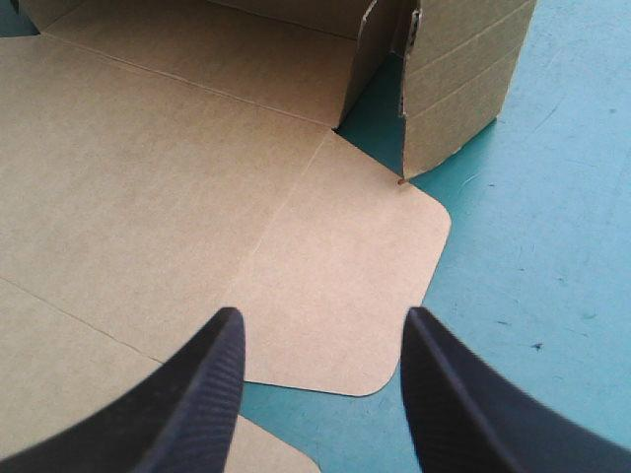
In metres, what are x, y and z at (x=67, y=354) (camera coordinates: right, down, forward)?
(-0.128, 0.073, 0.254)

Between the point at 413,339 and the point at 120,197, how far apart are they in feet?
0.83

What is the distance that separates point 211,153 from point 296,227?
83mm

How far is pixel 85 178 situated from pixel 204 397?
0.27 m

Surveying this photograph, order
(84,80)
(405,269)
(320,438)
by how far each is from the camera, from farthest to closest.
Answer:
(84,80), (405,269), (320,438)

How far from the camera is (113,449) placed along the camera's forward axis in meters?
0.06

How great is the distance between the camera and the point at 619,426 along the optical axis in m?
0.23

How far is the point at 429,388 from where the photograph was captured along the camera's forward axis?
0.10m

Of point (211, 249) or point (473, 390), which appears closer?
point (473, 390)

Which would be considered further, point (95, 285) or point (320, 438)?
point (95, 285)

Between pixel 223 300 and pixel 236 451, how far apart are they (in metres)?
0.08

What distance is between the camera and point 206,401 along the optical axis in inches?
3.44

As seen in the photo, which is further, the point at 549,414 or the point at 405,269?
the point at 405,269

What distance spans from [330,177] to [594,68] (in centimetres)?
21.4

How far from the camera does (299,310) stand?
263mm

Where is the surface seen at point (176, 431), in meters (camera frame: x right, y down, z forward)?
(-0.020, 0.031, 0.070)

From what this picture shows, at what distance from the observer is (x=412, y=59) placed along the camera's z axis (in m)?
0.23

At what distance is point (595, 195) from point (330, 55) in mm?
208

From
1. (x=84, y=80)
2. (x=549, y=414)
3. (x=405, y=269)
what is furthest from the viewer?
(x=84, y=80)

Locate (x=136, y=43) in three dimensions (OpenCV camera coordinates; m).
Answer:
(-0.143, -0.136, 0.393)

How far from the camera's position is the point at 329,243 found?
0.28m

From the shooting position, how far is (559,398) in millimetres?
234

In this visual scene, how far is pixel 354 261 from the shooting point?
0.28m
